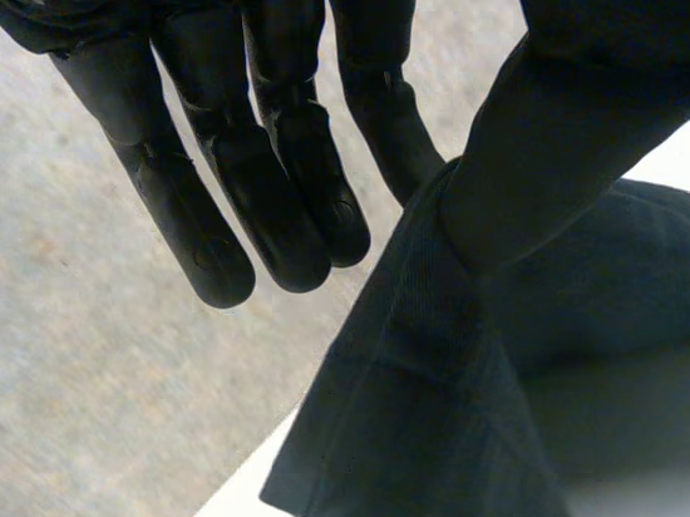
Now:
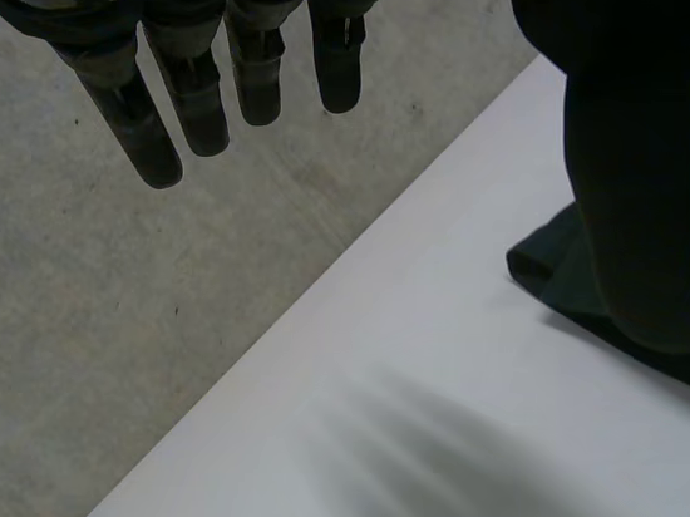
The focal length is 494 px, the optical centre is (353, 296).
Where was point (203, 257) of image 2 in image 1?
[254, 338]
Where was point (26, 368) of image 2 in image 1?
[118, 430]
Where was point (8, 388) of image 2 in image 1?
[103, 446]
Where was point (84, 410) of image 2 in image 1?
[160, 465]
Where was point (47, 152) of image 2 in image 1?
[137, 263]
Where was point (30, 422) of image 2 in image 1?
[119, 473]
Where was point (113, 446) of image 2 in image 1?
[181, 494]
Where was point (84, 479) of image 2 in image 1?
out of view
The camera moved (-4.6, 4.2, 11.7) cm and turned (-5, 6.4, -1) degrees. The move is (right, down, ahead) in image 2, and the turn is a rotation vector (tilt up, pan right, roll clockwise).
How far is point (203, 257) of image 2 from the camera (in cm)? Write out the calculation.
Match in image 1: (254, 338)
Lens distortion: small
With the camera's turn undone = (254, 338) rotated by (5, -6.4, 1) degrees = (195, 293)
Shift in y = 293 - 257 = 36 px
Pixels from centre = 293 - 296 = -3 px
Depth = (focal length · move down - pixels from centre · move ahead) / shift = (494 · 4.2 - (-3) · 11.7) / 36 = (2074.8 - (-35.1)) / 36 = 2109.9 / 36 = 58.6 cm
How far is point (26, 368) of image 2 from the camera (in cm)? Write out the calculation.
Match in image 1: (118, 430)
Lens distortion: small
With the camera's turn undone = (118, 430) rotated by (5, -6.4, 1) degrees = (50, 387)
Shift in x = 50 - 26 = 24 px
Pixels from centre = 50 - 353 = -303 px
Depth = (focal length · move right - pixels from centre · move ahead) / shift = (494 · (-4.6) - (-303) · 11.7) / 24 = (-2272.4 - (-3545.1)) / 24 = 1272.7 / 24 = 53.0 cm
